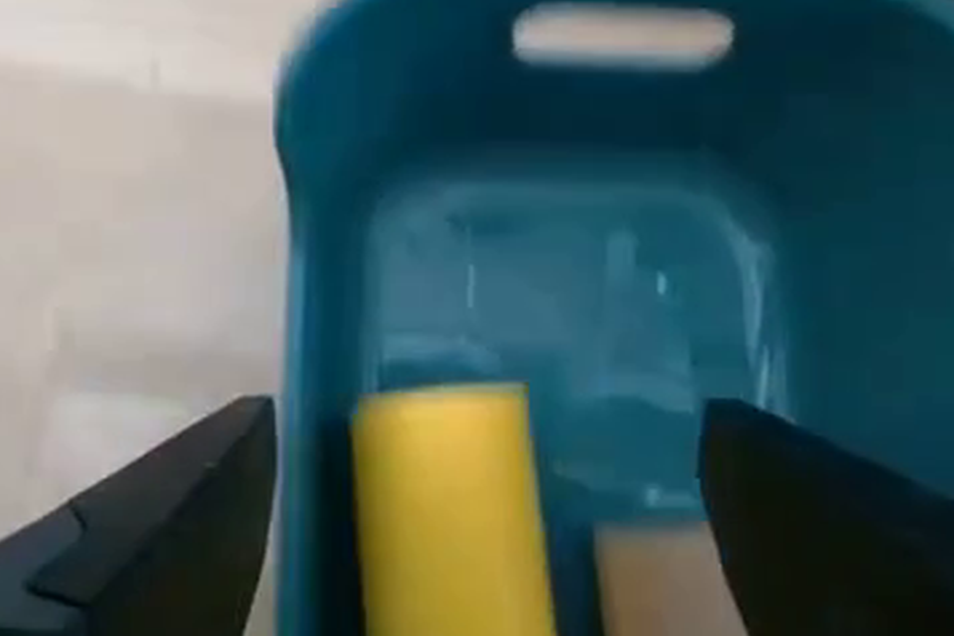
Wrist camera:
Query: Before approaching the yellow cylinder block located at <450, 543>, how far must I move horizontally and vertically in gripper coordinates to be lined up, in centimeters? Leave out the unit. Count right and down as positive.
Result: (-0.4, 2.5)
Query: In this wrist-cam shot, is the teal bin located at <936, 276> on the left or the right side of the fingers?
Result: right
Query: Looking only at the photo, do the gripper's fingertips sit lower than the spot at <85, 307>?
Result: Yes.
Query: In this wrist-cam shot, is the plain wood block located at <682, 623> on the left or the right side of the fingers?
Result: right
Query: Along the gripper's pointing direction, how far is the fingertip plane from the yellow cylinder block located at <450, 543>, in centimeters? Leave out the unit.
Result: 0.9
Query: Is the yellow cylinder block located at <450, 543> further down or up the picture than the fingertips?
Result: Down.
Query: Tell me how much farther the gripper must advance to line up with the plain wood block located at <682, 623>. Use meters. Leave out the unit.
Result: 0.013
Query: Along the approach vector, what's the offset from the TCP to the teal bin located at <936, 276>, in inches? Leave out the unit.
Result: 1.0
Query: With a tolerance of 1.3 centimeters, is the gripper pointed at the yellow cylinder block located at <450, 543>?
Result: No.
